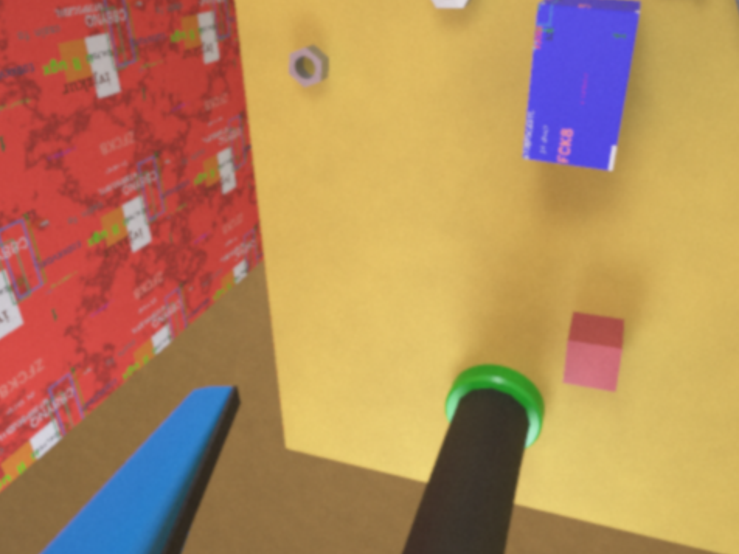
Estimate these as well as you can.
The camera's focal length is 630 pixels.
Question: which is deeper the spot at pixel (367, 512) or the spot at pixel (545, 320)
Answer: the spot at pixel (367, 512)

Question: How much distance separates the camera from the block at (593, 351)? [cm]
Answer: 46.6 cm

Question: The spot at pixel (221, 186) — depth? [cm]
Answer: 95.3 cm

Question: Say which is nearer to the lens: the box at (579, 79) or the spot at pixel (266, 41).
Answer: the box at (579, 79)

